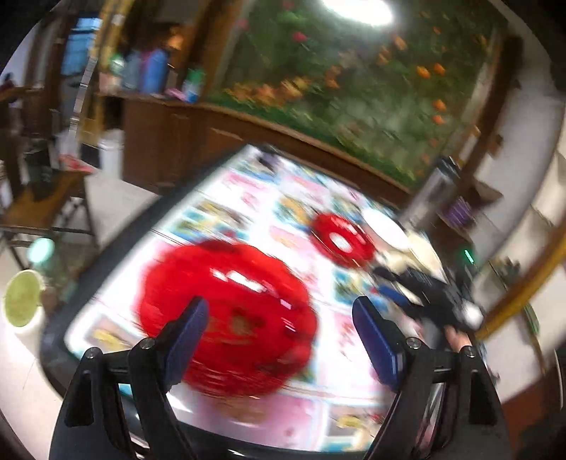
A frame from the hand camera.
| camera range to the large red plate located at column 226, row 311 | 241 millimetres |
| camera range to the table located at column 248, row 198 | 460 millimetres |
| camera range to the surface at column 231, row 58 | 1014 millimetres |
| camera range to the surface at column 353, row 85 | 1025 millimetres |
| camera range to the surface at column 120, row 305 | 197 millimetres |
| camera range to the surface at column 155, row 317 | 176 millimetres |
